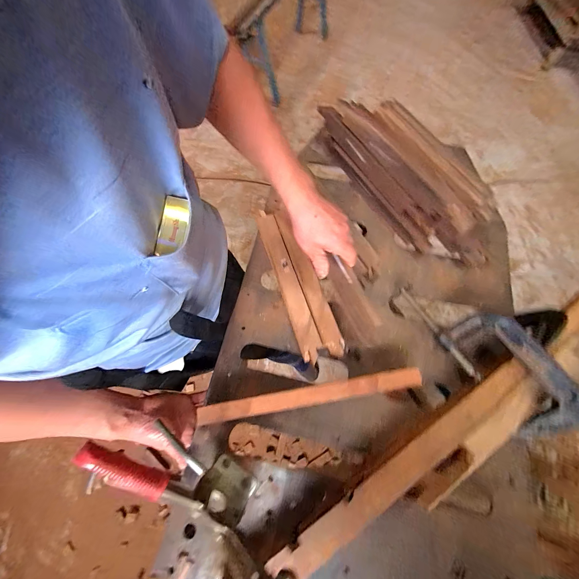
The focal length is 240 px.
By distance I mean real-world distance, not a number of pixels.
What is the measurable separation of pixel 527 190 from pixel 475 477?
75.32 inches

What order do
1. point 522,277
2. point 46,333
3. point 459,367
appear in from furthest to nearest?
point 522,277
point 459,367
point 46,333

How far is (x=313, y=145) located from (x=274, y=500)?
717mm

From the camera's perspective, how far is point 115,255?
0.17 metres

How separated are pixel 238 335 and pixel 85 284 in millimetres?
292

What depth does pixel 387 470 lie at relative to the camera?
344mm

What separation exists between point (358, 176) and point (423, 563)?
2.151 feet

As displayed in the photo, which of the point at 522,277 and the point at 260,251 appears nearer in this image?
the point at 260,251

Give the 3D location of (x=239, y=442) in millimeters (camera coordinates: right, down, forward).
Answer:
(-81, 244, 390)

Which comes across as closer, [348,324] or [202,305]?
[202,305]

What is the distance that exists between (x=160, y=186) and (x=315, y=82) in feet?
7.66

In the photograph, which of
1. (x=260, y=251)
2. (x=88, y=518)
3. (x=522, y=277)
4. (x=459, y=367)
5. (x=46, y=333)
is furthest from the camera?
(x=522, y=277)

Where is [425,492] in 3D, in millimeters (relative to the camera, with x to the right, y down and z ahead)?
(193, 288, 346)

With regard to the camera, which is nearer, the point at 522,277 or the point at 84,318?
the point at 84,318

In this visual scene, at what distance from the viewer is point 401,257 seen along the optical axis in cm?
49.7

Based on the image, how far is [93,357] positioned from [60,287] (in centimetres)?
12.0

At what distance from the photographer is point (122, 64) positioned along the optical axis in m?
0.14

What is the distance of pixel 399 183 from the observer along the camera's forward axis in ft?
1.49

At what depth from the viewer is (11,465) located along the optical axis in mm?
1094

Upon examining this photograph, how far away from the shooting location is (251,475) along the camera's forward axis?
0.37 meters

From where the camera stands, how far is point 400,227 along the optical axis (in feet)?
1.59

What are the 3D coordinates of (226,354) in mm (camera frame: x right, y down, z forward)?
(-112, 116, 437)

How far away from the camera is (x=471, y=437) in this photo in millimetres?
359
